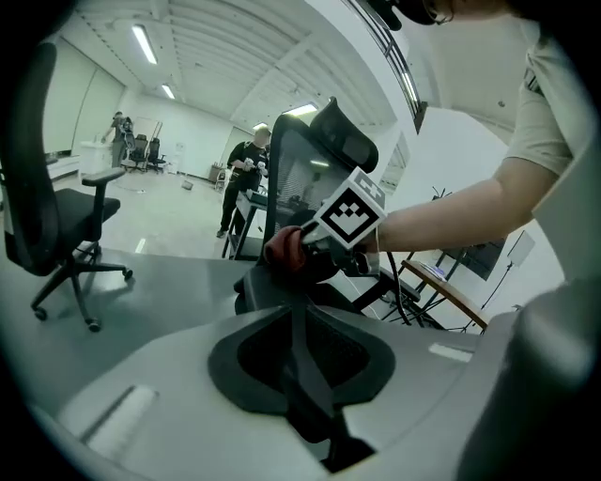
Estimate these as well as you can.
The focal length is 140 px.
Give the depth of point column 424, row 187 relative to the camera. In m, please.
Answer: Maybe 1.887m.
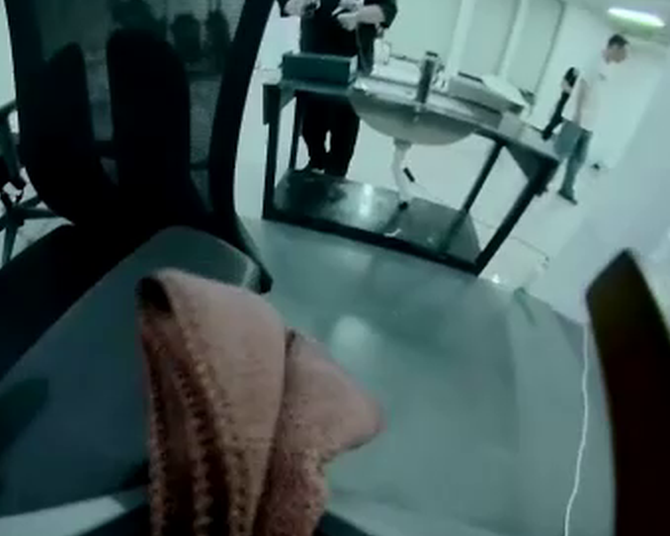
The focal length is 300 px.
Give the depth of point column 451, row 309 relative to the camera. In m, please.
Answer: Maybe 1.157m.
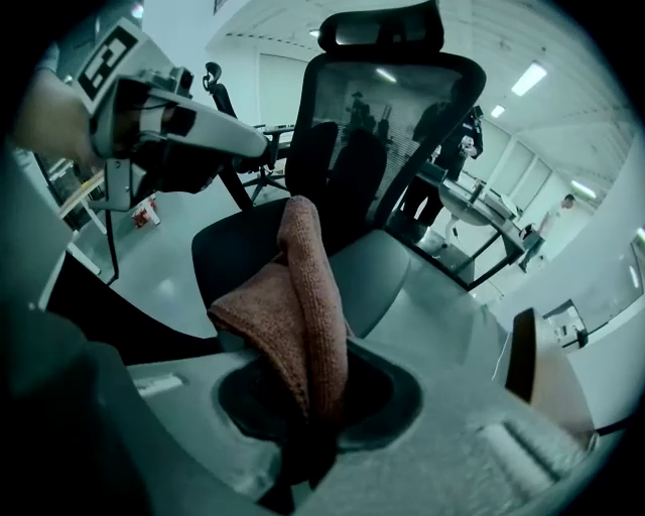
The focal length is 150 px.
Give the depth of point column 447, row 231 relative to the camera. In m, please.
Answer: Maybe 1.075m.
